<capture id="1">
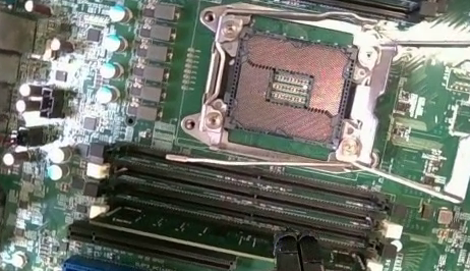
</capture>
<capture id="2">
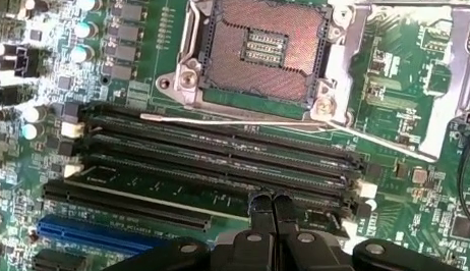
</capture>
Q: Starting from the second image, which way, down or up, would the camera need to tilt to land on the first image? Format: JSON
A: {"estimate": "up"}
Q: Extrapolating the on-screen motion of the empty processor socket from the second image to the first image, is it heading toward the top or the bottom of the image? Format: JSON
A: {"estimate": "the bottom"}
